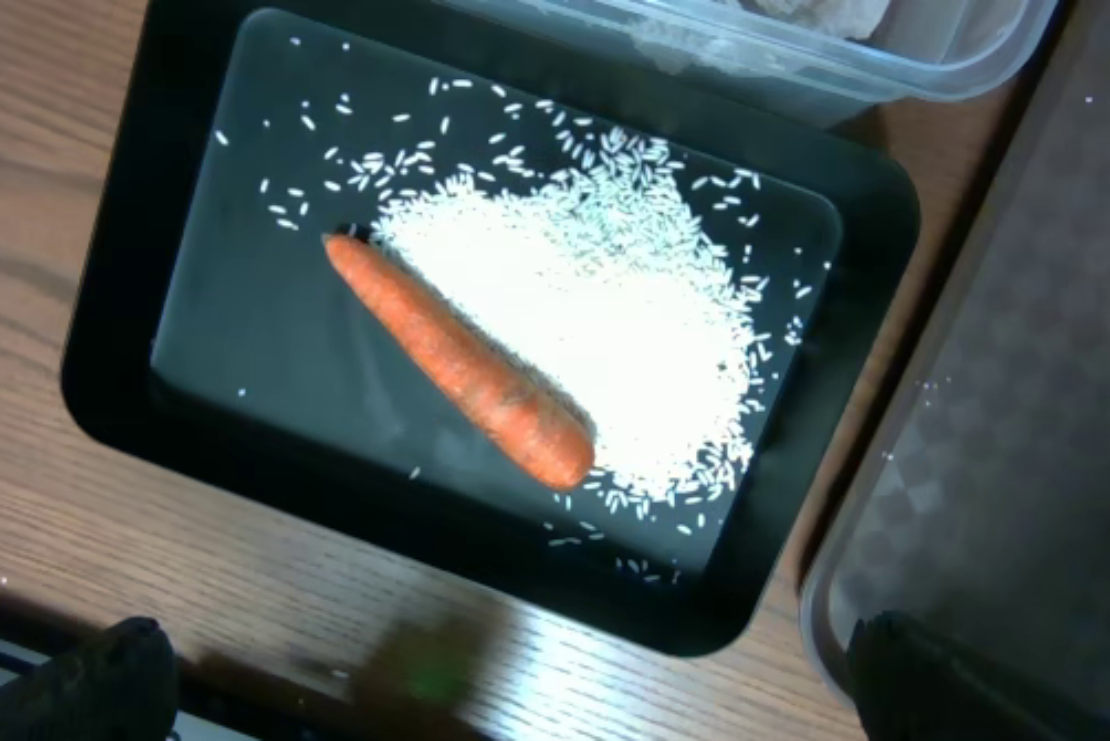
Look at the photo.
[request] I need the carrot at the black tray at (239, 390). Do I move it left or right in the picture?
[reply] Left.
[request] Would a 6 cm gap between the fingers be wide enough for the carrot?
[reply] Yes.
